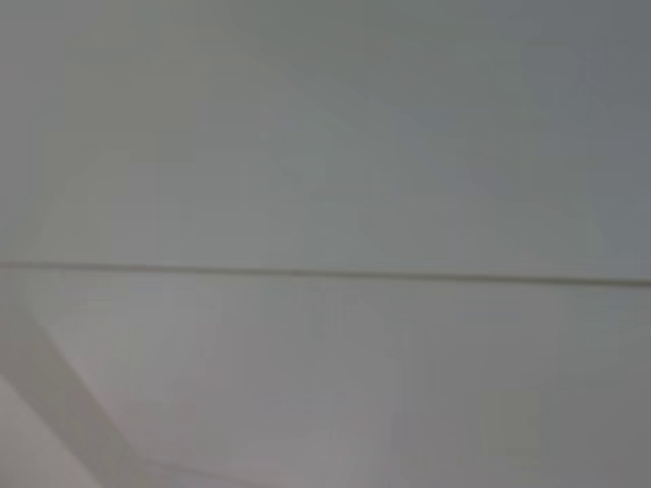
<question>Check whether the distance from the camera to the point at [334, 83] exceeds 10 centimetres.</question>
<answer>yep</answer>
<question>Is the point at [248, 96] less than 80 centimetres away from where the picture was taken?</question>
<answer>yep</answer>
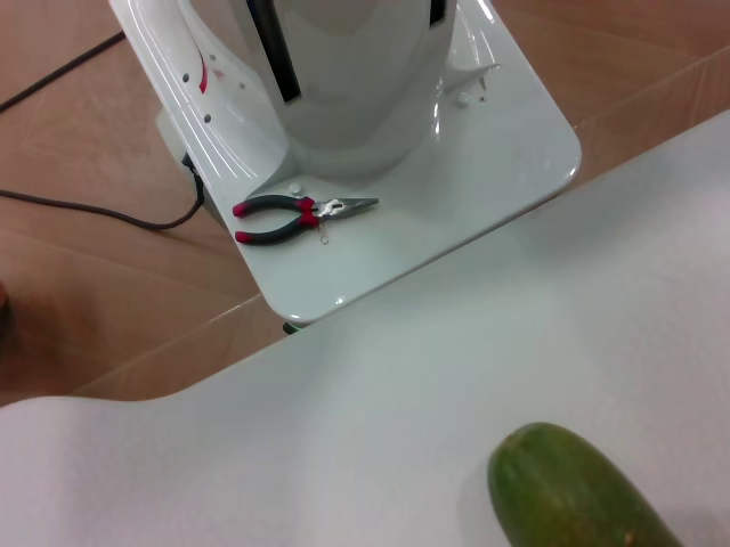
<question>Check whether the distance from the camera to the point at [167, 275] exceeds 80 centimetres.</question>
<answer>yep</answer>
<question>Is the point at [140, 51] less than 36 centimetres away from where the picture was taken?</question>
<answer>nope</answer>
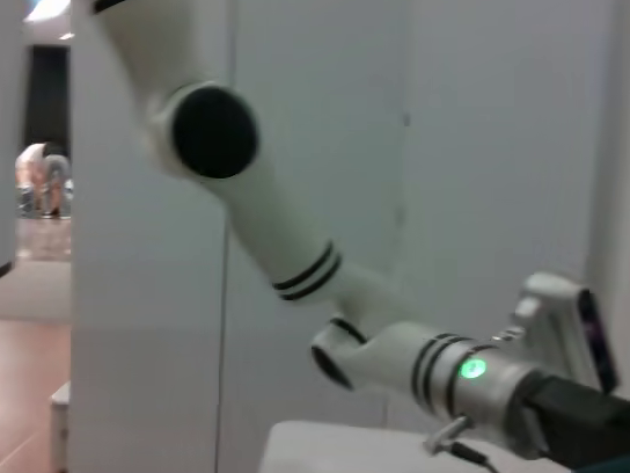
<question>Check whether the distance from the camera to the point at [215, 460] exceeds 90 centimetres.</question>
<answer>yep</answer>
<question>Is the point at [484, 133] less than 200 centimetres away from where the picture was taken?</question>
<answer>yep</answer>
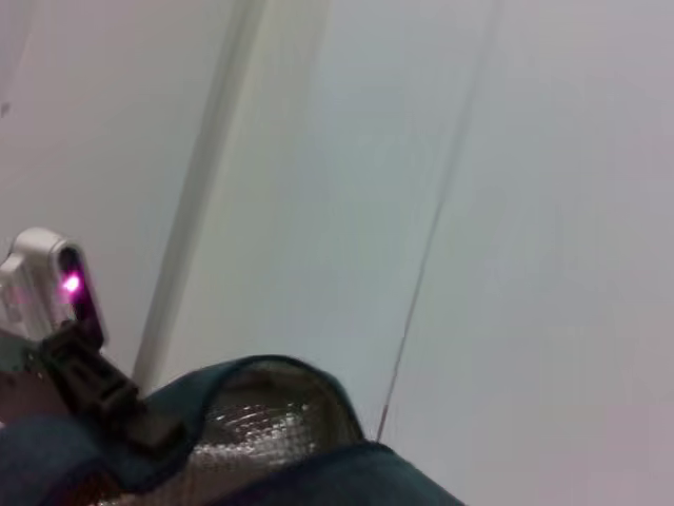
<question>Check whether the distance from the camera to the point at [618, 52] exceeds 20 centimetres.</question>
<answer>yep</answer>
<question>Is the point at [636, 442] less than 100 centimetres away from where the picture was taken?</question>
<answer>yep</answer>
